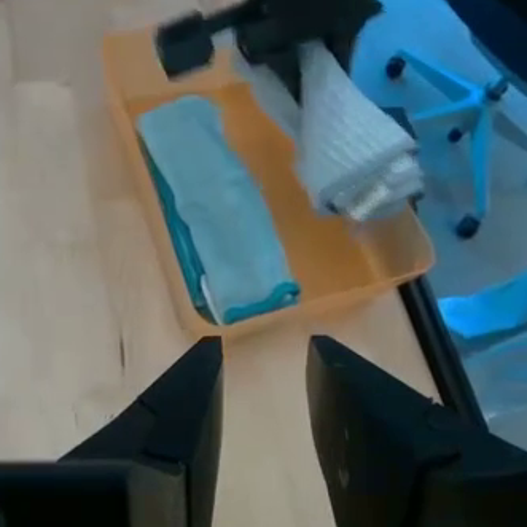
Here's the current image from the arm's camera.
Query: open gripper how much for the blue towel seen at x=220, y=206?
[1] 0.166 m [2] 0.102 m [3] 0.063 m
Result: 3
